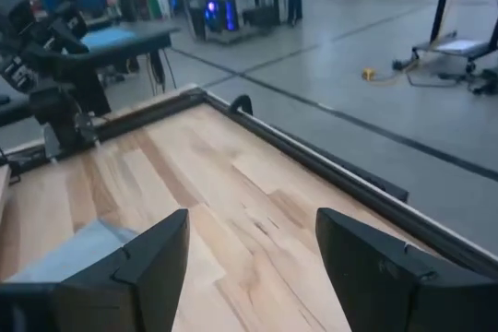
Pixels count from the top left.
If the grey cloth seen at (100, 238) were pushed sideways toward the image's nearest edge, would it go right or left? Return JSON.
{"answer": "left"}
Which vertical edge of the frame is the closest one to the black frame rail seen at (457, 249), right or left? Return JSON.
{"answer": "right"}
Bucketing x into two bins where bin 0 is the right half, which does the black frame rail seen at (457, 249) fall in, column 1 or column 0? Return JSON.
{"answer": "column 0"}
